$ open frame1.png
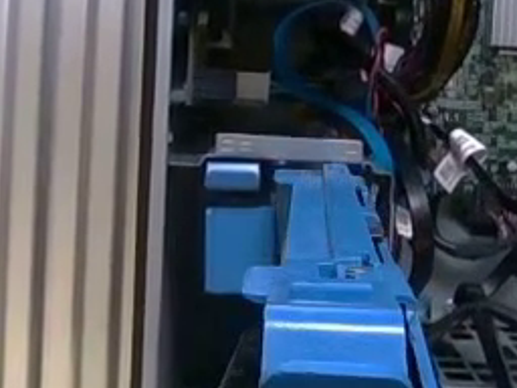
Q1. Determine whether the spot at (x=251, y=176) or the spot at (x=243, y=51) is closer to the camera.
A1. The spot at (x=251, y=176).

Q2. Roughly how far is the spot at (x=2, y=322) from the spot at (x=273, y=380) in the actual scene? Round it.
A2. 0.33 m.

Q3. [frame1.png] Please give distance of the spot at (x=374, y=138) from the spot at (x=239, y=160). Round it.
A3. 0.06 m.

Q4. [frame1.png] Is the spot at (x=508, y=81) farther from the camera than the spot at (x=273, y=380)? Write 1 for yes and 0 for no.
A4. 1

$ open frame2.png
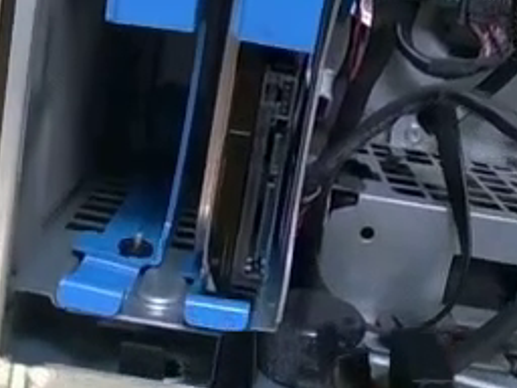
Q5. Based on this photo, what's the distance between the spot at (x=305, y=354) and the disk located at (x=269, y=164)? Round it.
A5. 0.05 m.

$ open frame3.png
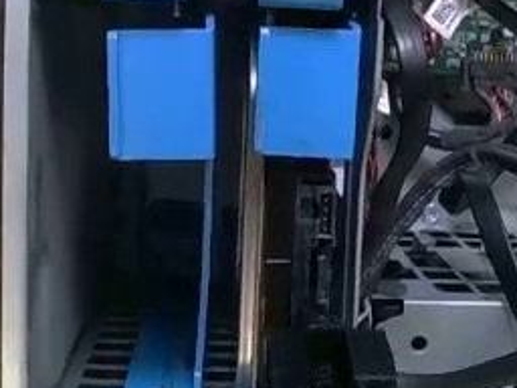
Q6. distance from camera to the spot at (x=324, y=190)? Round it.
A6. 0.17 m.

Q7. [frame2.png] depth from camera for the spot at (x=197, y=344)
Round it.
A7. 0.21 m.

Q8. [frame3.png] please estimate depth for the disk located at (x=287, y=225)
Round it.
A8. 0.17 m.

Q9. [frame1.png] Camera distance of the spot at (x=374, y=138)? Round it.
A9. 0.28 m.

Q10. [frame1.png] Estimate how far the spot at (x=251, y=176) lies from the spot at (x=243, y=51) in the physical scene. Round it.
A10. 0.08 m.

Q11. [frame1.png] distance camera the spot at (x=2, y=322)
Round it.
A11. 0.41 m.

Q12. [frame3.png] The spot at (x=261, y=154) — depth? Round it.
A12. 0.16 m.

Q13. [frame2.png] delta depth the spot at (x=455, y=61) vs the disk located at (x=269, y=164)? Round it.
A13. 0.11 m.

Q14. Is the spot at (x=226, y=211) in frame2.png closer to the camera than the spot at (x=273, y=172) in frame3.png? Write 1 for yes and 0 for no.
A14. 0

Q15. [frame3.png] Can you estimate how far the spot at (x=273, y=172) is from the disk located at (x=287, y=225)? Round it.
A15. 0.01 m.

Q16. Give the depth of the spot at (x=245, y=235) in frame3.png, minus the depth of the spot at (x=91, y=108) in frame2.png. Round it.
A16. -0.10 m.

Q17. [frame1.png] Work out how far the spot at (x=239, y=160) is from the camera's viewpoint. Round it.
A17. 0.24 m.

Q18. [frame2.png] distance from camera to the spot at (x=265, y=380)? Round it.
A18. 0.20 m.

